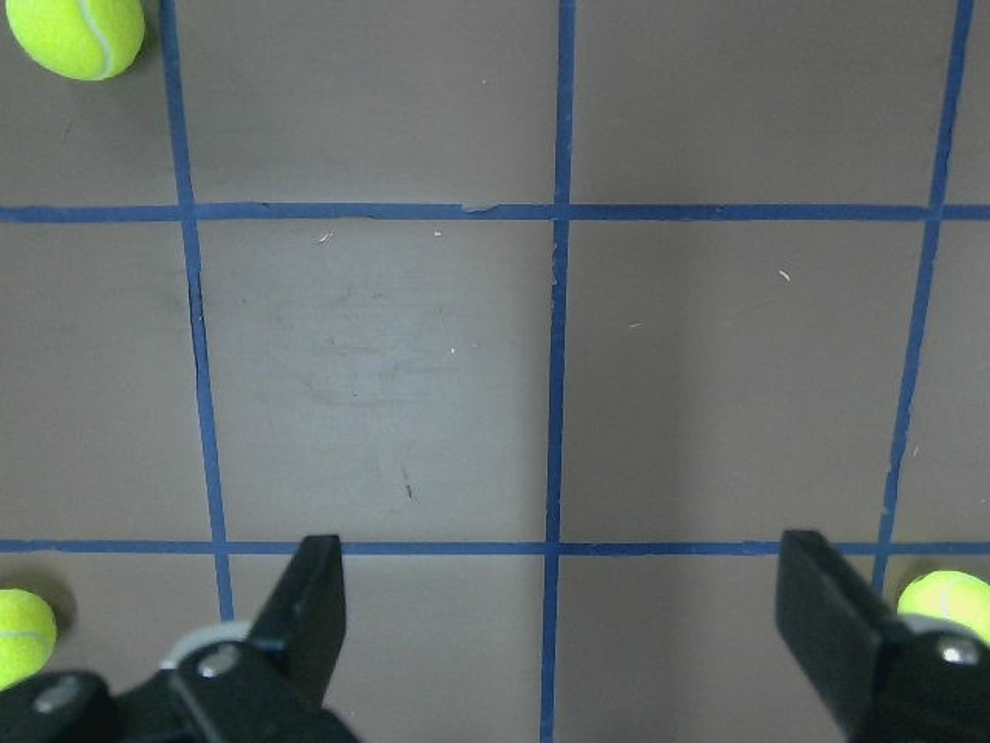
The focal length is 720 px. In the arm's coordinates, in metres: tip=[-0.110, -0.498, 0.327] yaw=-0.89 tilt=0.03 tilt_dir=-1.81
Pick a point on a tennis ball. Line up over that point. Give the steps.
Tennis ball: pixel (87, 39)
Spot straight below the gripper: (526, 313)
Gap right in the image ≈ -0.237 m
Gap up in the image ≈ 0.161 m
Image right, in the arm's axes = (cos(yaw), sin(yaw)) = (cos(-0.89), sin(-0.89)) = (0.629, -0.777)
Image up, in the arm's axes = (-sin(yaw), cos(yaw)) = (0.777, 0.629)
Move = gap right × image right + gap up × image up = -0.237 × (0.629, -0.777) + 0.161 × (0.777, 0.629) = (-0.024, 0.285) m
Goal = tip + move = (-0.110, -0.498) + (-0.024, 0.285) = (-0.134, -0.213) m
Distance to move = √((-0.024)² + 0.285²) = 0.286 m
Lined up to begin with (within 0.02 m)? 0.286 ≥ 0.02, so no
